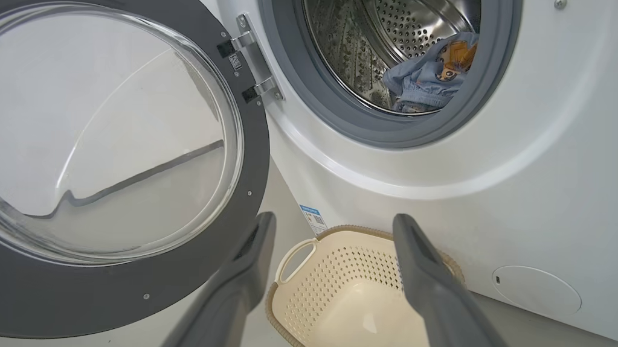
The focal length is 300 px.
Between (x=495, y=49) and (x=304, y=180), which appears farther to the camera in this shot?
(x=304, y=180)

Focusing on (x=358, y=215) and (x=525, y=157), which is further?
(x=358, y=215)

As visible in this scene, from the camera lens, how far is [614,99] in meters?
0.201

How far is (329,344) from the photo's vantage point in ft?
1.718

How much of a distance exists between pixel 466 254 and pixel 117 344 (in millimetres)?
808

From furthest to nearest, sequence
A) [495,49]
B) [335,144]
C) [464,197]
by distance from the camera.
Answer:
[335,144] > [464,197] > [495,49]

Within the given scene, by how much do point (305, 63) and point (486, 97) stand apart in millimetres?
256

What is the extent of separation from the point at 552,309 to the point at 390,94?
15.95 inches

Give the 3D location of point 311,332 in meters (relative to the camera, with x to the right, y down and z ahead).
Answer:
(0.005, 0.295, 0.547)

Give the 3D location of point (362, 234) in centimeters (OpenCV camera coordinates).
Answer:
(9.4, 10.8, 51.8)

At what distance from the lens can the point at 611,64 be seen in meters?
0.191

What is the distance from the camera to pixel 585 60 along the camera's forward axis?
0.204 metres

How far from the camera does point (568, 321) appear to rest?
36.6 centimetres

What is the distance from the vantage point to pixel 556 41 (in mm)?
214

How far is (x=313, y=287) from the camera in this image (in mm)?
565

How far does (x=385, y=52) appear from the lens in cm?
64.1

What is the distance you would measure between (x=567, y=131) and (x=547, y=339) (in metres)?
0.328

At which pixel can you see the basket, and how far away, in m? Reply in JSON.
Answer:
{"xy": [331, 294], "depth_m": 0.593}
